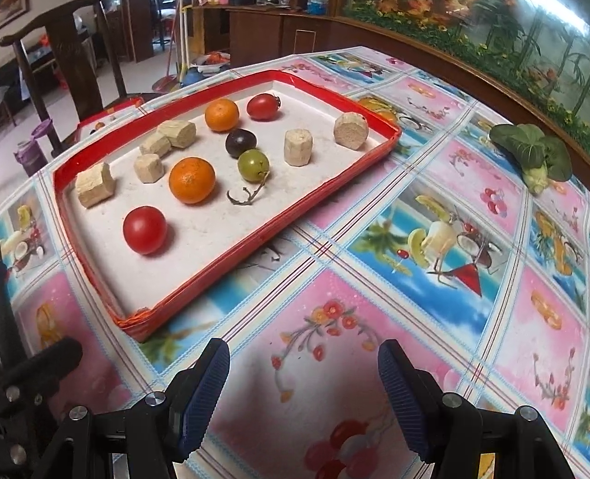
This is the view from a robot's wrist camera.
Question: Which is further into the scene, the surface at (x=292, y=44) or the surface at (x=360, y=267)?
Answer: surface at (x=292, y=44)

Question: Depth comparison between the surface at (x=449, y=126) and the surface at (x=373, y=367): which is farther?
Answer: surface at (x=449, y=126)

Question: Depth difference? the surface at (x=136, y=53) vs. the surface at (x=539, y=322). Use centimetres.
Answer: 235.4

